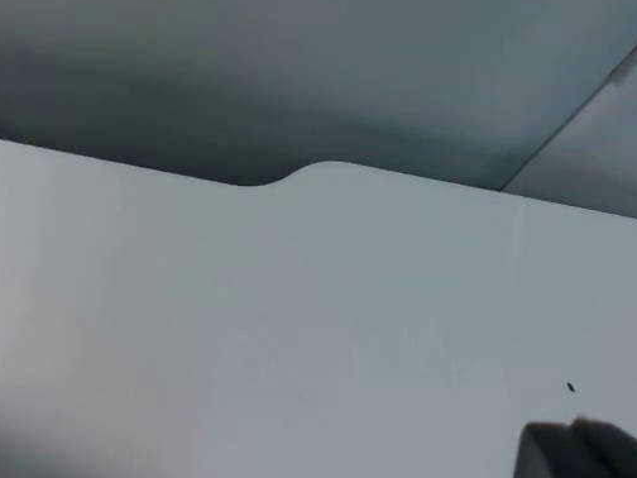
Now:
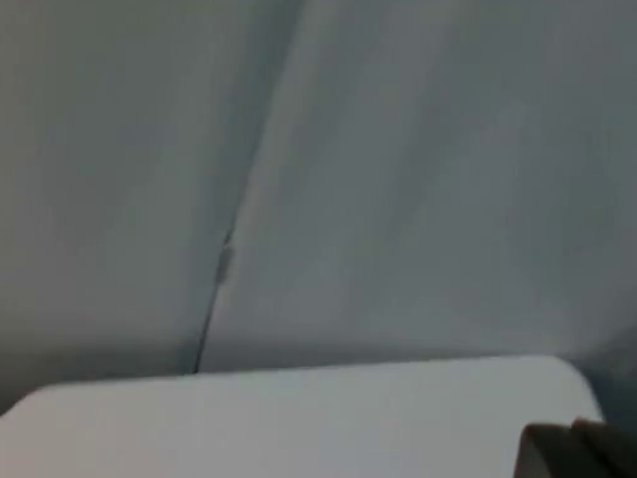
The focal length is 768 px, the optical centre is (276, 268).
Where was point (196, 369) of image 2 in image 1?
[501, 190]
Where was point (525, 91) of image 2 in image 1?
out of view
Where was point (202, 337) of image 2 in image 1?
[535, 152]
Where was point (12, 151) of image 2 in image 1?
out of view
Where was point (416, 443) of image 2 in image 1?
out of view
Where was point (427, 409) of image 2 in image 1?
out of view
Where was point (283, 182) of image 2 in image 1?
out of view
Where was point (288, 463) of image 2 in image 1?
[607, 341]
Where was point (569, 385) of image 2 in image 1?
out of view
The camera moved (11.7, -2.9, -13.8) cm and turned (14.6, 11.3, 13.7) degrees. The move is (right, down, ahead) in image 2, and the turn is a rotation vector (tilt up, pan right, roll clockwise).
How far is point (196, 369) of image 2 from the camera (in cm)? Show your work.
Match in image 1: (501, 190)
Lens distortion: small
With the camera's turn undone = (501, 190) rotated by (-14.6, -11.3, -13.7) degrees = (343, 353)
Shift in x = 343 − 196 = 147 px
Pixels from centre = 343 − 276 = 67 px
Depth = (focal length × move right − pixels from centre × move ahead) ÷ shift = (768 × 11.7 − 67 × (-13.8)) ÷ 147 = (8985.6 − (-924.6)) ÷ 147 = 9910.2 ÷ 147 = 67.4 cm
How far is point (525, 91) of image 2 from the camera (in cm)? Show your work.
Match in image 1: out of view, so can't triangulate
Depth ≈ 47.9 cm
